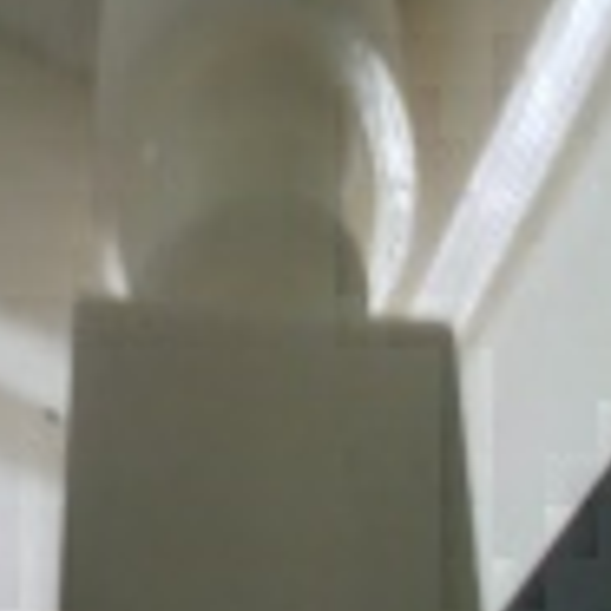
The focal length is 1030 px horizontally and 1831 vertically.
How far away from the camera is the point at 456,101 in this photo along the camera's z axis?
0.371ft

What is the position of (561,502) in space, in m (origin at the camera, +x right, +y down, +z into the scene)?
(0.030, 0.013, 0.128)

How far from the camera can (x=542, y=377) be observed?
0.12 meters

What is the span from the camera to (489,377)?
11.9 centimetres

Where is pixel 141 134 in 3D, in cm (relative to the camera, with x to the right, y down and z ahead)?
(-1.4, -0.8, 8.7)

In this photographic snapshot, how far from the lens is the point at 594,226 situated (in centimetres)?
11.0

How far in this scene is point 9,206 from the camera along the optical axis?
0.12 m

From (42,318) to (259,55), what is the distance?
0.04m

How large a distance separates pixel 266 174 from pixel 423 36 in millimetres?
43

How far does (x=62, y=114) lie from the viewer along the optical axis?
0.12 m

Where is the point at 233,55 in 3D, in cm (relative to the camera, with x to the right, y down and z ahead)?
(-0.6, -1.2, 8.5)

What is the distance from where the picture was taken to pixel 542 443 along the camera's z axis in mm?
124

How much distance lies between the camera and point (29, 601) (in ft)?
0.42

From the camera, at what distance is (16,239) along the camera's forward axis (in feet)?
0.38
